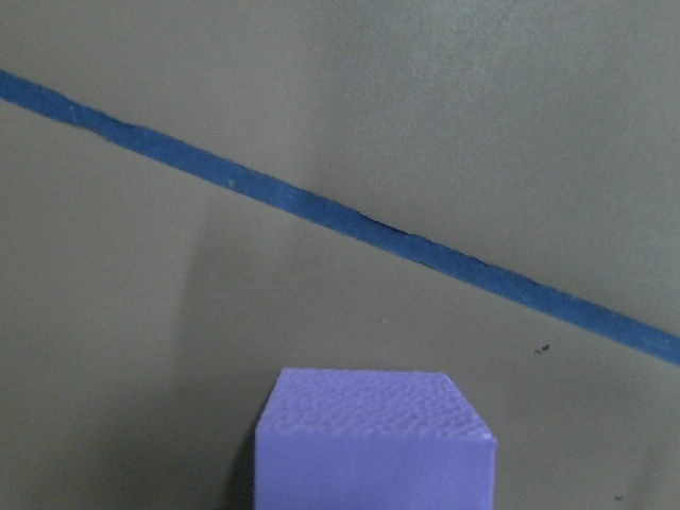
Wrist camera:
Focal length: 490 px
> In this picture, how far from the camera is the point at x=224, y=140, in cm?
roughly 15.3 centimeters
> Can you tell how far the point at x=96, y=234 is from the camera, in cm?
roughly 15.5 centimeters
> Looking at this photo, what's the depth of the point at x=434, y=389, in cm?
roughly 14.0 centimeters
